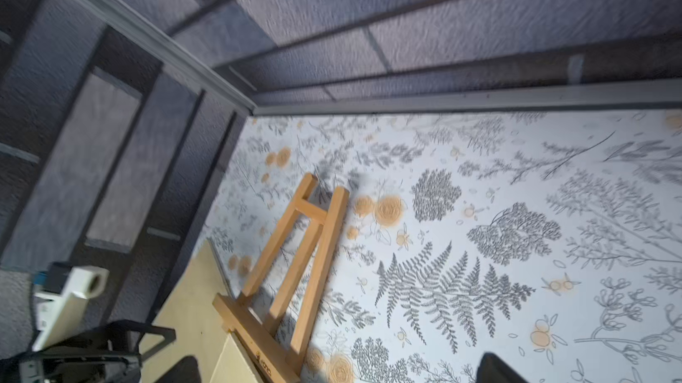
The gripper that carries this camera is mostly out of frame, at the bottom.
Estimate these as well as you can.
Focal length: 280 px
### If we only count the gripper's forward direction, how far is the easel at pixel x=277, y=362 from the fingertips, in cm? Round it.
Approx. 17 cm.

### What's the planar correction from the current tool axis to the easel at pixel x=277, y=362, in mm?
Move the gripper 75 mm left and 227 mm down.

